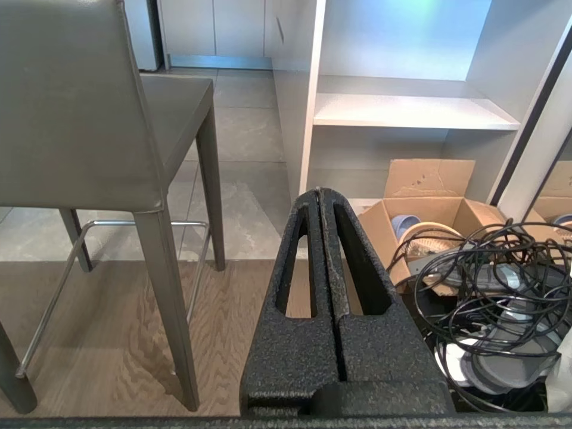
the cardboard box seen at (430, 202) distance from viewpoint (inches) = 43.9
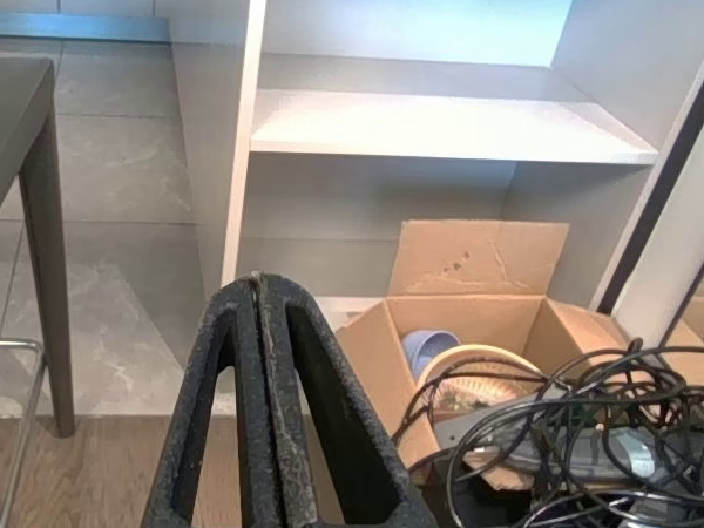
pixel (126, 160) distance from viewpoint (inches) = 72.8
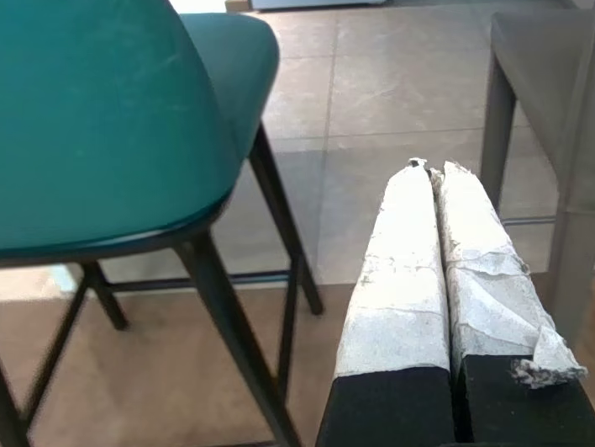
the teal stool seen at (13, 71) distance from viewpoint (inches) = 14.8
